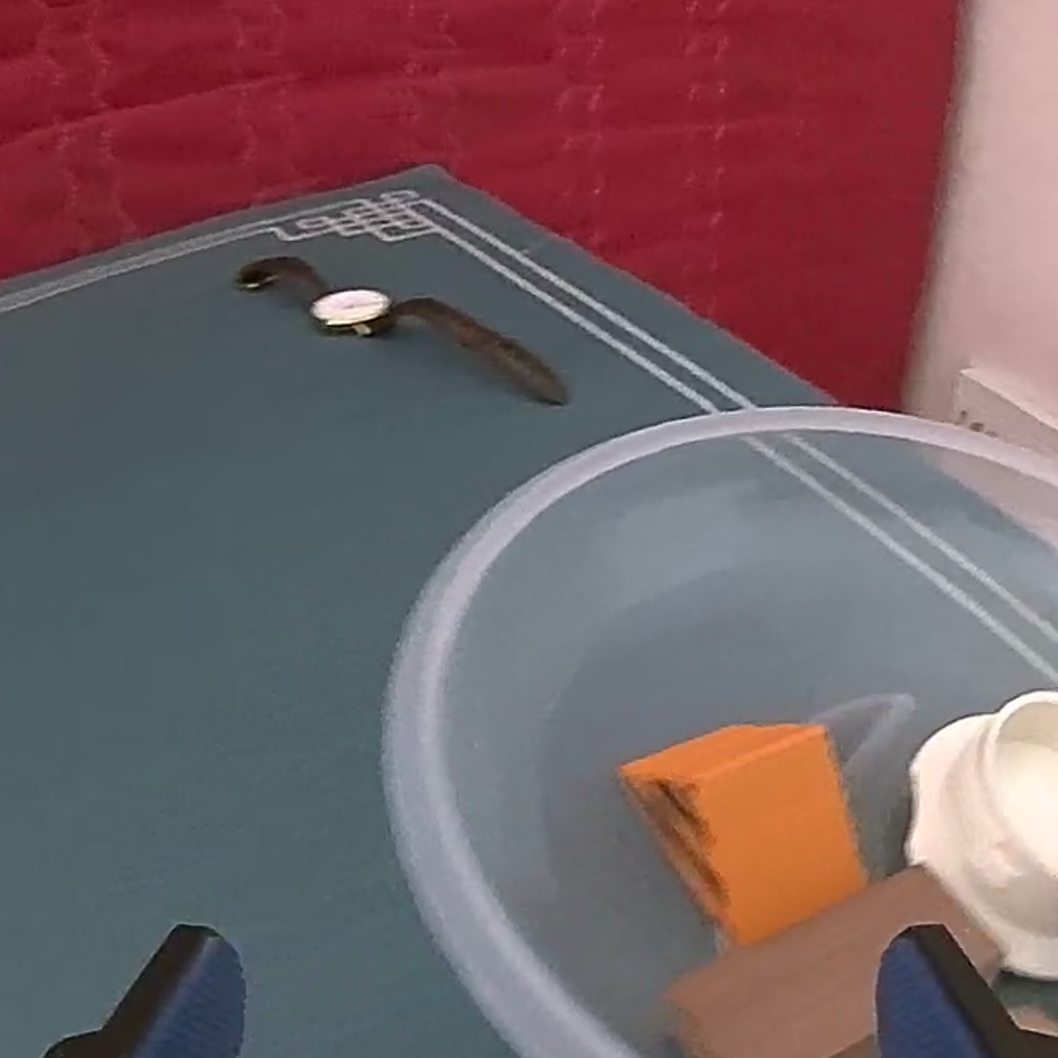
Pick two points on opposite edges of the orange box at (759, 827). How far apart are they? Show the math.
Actual size ≈ 3.7 cm
Edge pixels: (669, 860), (844, 796)
Apparent size = √((844 − 669)² + (860 − 796)²) = 186 px
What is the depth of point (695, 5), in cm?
52.3
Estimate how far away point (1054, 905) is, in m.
0.16
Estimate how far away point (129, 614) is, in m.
0.24
